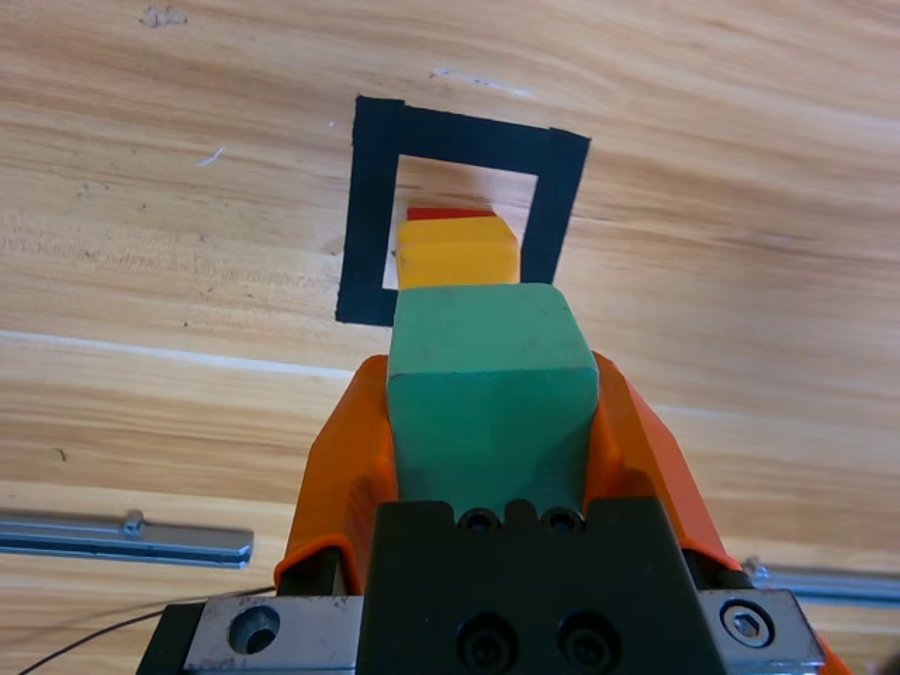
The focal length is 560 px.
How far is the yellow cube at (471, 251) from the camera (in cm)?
18.0
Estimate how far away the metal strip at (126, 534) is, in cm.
29.8
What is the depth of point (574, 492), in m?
0.121
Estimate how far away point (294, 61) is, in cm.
22.1
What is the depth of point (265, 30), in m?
0.216
